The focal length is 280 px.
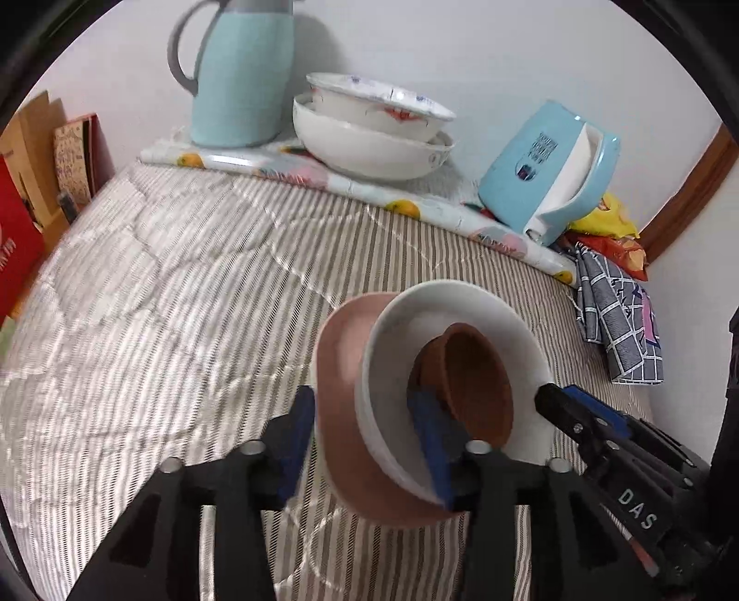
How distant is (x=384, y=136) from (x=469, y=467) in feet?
0.826

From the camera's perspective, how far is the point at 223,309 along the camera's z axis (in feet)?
0.619

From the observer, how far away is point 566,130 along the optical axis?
8.62 inches

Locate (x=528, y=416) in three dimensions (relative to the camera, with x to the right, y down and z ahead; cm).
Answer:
(9.8, 5.7, 14.3)

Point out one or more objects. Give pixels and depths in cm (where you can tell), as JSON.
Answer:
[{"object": "small brown bowl", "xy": [476, 379], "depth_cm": 14.7}, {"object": "white bowl", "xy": [397, 352]}, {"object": "pink plate", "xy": [342, 416], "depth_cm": 13.5}, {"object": "pale blue thermos", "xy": [240, 74]}, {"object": "blue kettle", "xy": [545, 171], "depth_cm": 26.2}]

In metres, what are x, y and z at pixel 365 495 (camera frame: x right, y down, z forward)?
(0.000, 0.083, 0.117)

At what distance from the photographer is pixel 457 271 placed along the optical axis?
0.275 m

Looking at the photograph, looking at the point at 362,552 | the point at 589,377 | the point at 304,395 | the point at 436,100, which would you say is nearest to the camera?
the point at 304,395

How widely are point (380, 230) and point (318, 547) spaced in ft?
0.890

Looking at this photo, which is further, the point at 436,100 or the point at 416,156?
the point at 436,100

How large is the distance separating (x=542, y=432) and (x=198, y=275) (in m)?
0.262

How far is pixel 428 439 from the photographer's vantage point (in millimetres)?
87

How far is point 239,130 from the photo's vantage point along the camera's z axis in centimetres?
26.0

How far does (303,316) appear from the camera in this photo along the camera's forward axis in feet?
0.670

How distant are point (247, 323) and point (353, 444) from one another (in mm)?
114

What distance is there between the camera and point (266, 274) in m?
0.213

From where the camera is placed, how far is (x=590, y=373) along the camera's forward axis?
0.272 meters

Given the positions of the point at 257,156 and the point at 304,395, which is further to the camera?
the point at 257,156
